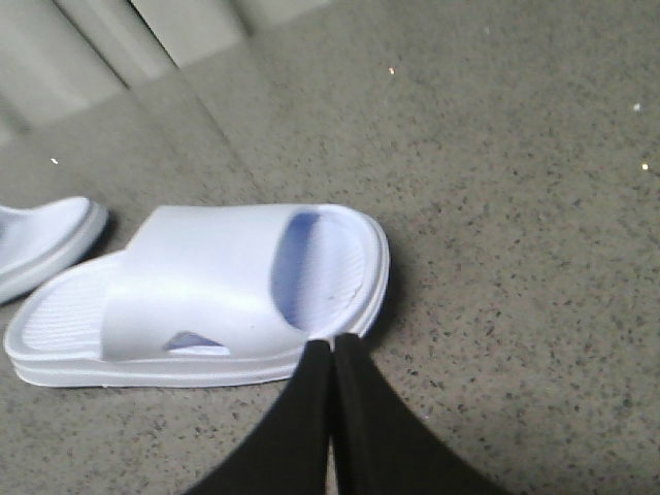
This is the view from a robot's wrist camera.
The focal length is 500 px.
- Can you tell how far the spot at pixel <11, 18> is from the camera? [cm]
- approx. 57.3 cm
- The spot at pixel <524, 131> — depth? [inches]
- approx. 10.9 in
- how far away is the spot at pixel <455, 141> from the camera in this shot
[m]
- approx. 0.295 m
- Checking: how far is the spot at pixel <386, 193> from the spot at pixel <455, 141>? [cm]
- approx. 5.1 cm
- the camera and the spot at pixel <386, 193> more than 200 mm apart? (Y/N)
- Y
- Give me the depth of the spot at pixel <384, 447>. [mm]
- approx. 71 mm
